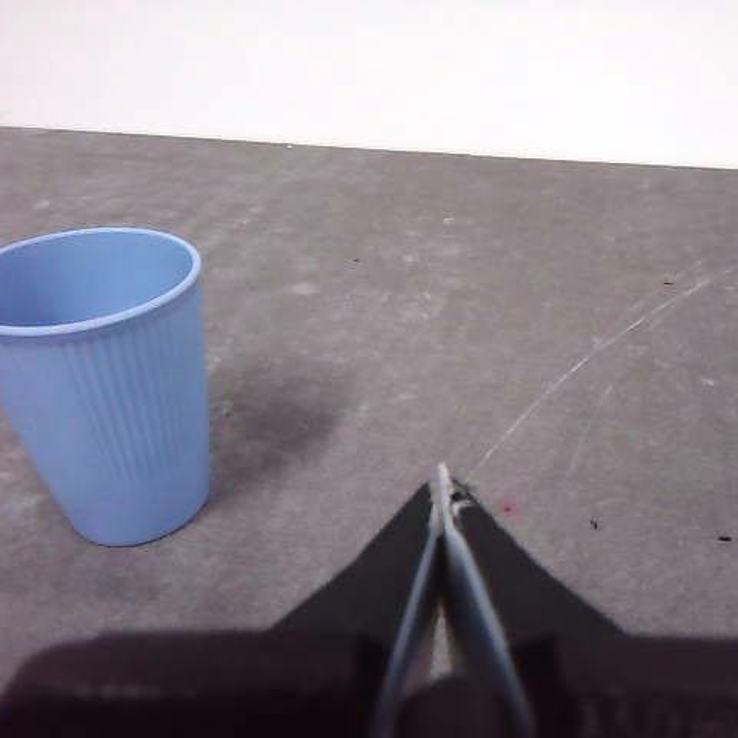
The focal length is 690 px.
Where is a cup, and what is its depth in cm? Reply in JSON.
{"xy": [117, 437], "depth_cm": 23.8}
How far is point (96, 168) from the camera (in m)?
0.67
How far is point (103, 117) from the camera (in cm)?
76.7
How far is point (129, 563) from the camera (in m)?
0.27
